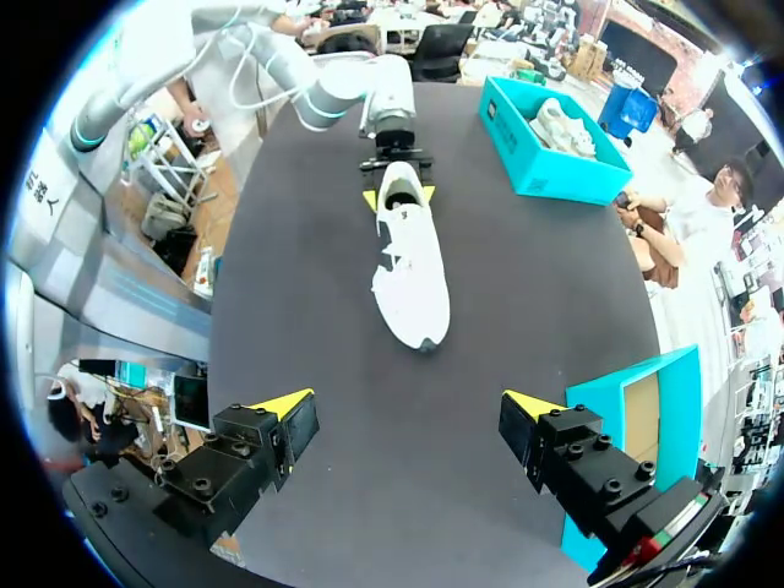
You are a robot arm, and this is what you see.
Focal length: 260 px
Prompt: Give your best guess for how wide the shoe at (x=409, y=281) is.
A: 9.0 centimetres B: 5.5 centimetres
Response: A

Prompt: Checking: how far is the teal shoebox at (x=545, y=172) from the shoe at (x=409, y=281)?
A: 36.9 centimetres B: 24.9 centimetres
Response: A

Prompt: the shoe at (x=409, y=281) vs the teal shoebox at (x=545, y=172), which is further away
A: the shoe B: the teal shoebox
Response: B

